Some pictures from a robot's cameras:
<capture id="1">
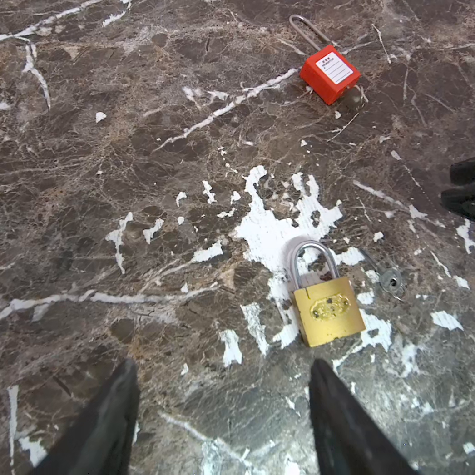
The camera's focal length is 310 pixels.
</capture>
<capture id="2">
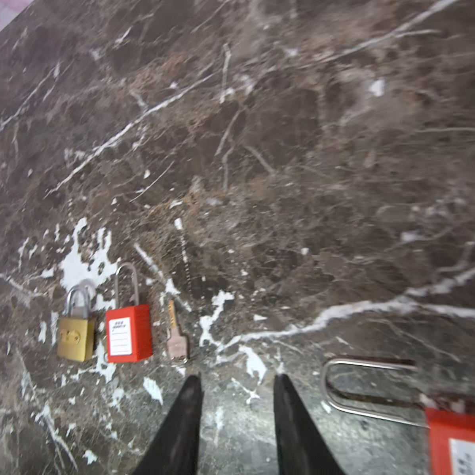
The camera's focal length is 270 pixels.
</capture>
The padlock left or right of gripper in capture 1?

right

